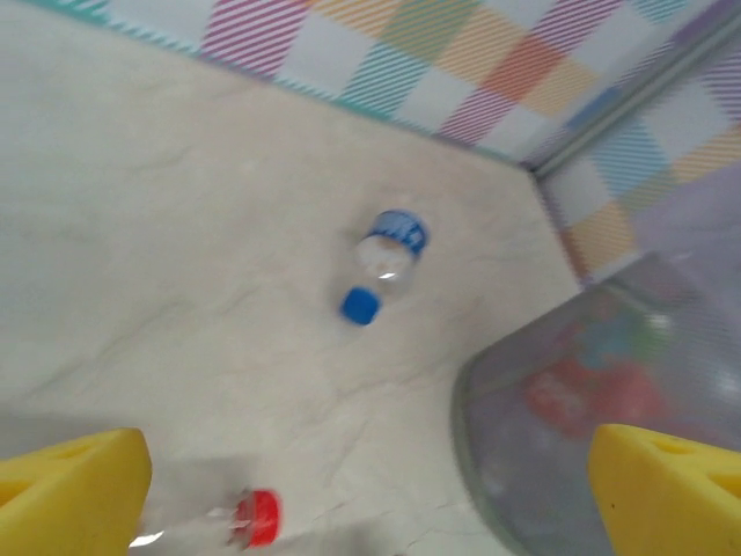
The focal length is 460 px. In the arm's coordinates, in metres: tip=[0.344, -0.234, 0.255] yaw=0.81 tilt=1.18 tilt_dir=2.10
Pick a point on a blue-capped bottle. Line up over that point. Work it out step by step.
Blue-capped bottle: at (387, 255)
Spot straight below the gripper: (128, 554)
Offset right in the picture ≈ 0.142 m
Offset up in the picture ≈ 0.236 m
Picture right, in the arm's axes = (cos(yaw), sin(yaw)) = (cos(0.81), sin(0.81)) = (0.689, 0.724)
Picture up, in the arm's axes = (-sin(yaw), cos(yaw)) = (-0.724, 0.689)
Move = offset right × picture right + offset up × picture up = 0.142 × (0.689, 0.724) + 0.236 × (-0.724, 0.689) = (-0.073, 0.265) m
New position = tip + move = (0.344, -0.234) + (-0.073, 0.265) = (0.271, 0.031) m
Distance to move = √((-0.073)² + 0.265²) = 0.275 m
Lined up to begin with (within 0.02 m)? 0.275 ≥ 0.02, so no
